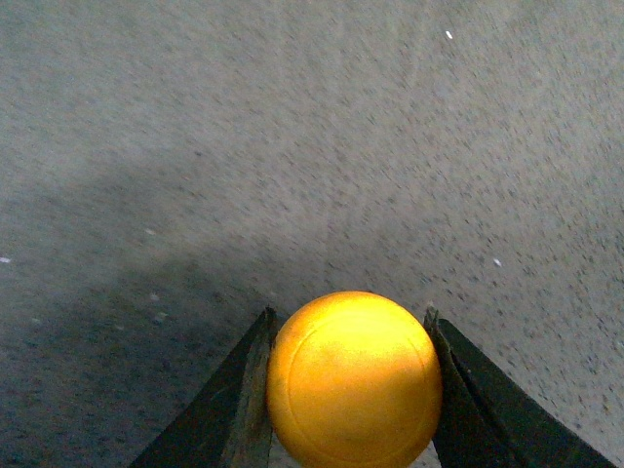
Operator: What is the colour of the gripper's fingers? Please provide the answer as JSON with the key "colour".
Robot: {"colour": "black"}
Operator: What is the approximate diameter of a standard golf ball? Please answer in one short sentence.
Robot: A standard golf ball is approximately 4.3 centimetres in diameter.
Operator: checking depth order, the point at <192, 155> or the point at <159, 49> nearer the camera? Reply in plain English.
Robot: It looks like the point at <192, 155> is nearer.
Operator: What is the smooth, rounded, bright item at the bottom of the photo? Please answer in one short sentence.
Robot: It appears to be an orange-yellow ball or a similar rounded object.
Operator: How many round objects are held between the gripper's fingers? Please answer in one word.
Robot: One
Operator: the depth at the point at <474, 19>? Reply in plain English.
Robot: It's about 30.8 cm away.
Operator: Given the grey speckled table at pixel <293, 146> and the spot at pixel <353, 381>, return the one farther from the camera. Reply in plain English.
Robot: The more distant is the grey speckled table.
